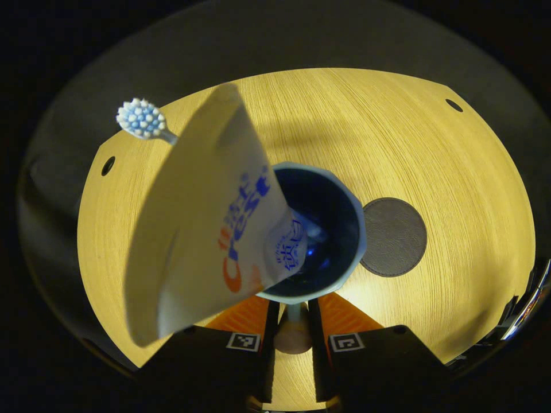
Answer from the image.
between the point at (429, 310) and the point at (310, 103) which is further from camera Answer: The point at (310, 103)
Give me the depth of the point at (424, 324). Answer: 14.2 cm
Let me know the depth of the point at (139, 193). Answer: 29.7 cm
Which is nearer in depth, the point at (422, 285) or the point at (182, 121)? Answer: The point at (422, 285)
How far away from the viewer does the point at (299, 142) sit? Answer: 25.5 cm
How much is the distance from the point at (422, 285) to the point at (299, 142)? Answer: 29.3 cm
